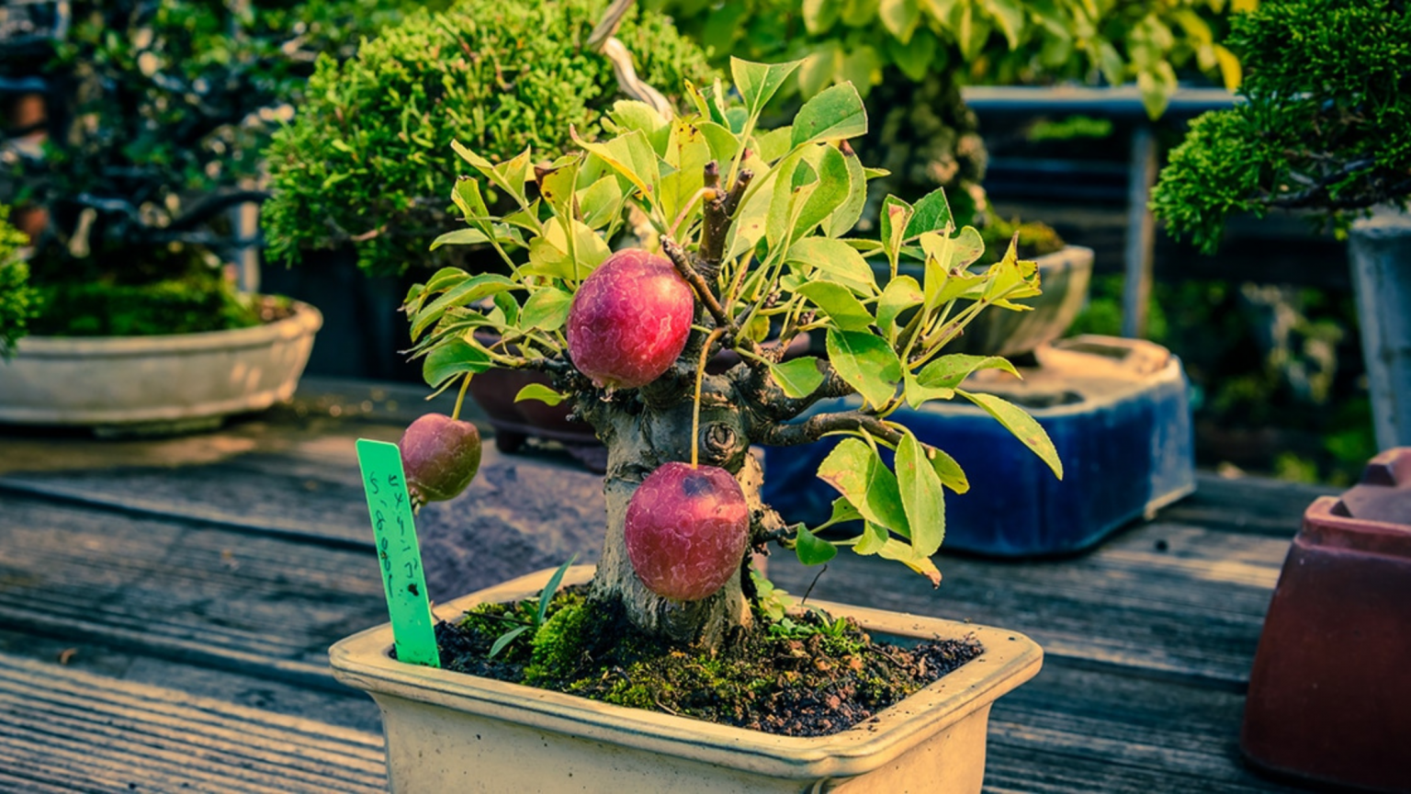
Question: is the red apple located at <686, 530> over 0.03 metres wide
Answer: Yep

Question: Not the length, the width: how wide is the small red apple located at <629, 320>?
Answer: 0.048 metres

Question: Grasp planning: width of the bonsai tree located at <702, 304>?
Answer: 0.233 metres

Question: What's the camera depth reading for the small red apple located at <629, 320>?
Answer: 0.665 metres

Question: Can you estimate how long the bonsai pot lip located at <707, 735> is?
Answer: 0.251 metres

